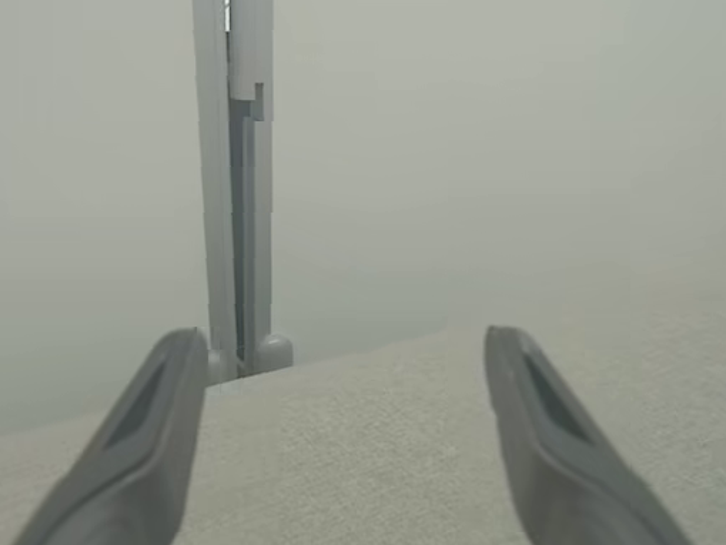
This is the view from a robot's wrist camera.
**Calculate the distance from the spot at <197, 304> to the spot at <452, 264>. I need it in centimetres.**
31.9 cm

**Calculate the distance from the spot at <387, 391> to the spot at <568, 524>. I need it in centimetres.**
33.0 cm

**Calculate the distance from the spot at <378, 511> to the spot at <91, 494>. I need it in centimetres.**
23.6 cm

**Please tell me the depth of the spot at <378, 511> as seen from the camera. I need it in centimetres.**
29.2 cm

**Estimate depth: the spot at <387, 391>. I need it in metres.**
0.404 m

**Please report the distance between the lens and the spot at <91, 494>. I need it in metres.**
0.072 m

